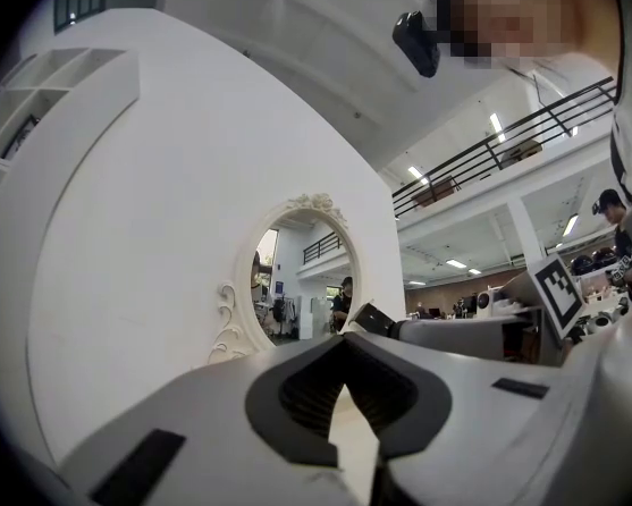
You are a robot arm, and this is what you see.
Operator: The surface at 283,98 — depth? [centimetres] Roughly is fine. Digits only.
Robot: 79
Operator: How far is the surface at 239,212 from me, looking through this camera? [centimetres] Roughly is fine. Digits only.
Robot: 58
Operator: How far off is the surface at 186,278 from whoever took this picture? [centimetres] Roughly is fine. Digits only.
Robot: 46
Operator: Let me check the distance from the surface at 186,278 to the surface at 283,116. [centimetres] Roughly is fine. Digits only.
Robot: 87
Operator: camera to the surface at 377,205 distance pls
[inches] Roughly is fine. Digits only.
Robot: 38
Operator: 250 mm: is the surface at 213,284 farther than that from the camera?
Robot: Yes.
